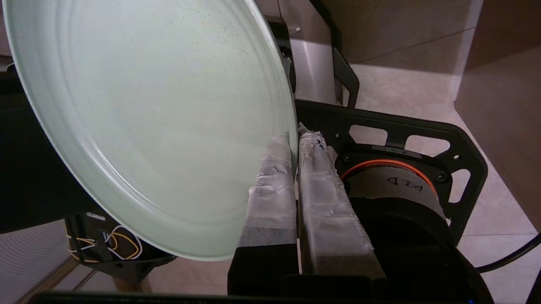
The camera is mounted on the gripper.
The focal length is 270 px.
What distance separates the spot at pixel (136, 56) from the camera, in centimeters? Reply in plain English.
Around 17.3 centimeters.
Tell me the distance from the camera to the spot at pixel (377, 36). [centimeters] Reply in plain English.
It's about 70.7 centimeters away.
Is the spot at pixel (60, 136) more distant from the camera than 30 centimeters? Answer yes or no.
No
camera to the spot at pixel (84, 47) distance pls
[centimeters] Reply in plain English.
Somewhere near 17.9 centimeters.
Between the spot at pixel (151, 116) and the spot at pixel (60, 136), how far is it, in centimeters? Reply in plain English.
Somewhere around 7.3 centimeters.
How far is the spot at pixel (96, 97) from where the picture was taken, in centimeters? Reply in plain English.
About 19.8 centimeters.
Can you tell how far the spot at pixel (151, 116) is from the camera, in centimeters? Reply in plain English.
Somewhere near 19.6 centimeters.
